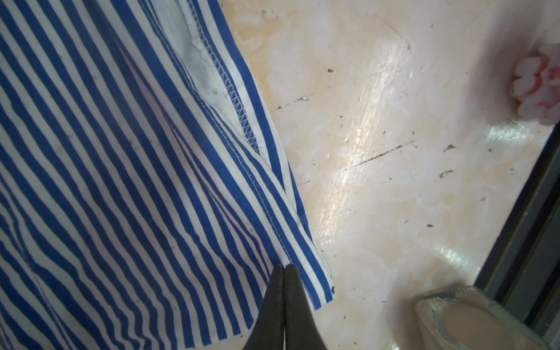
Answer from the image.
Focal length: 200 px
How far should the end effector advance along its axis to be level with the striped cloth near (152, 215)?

2.5 centimeters in the pointing direction.

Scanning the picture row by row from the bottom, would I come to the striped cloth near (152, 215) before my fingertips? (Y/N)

N.

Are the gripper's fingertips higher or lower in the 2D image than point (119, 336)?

In the 2D image, the gripper's fingertips appear higher than point (119, 336).

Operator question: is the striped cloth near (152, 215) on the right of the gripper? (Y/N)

N.

